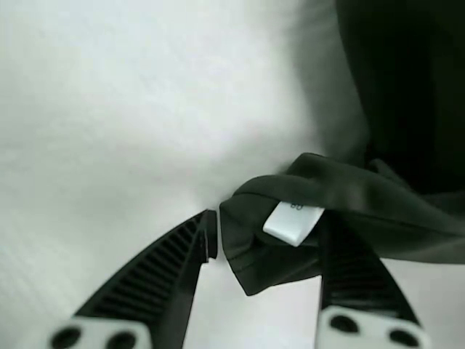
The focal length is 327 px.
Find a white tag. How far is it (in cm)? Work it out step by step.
Position in the image: (291, 219)
Opposite edges: (273, 209), (312, 229)
Size in pixels = √((312 - 273)² + (229 - 209)²) = 44 px
Actual size ≈ 1.5 cm
Depth = focal length × actual size / size in pixels = 327 × 1.5 / 44 = 11.1 cm
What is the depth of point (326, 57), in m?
0.130
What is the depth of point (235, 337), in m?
0.188
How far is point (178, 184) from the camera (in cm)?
15.2
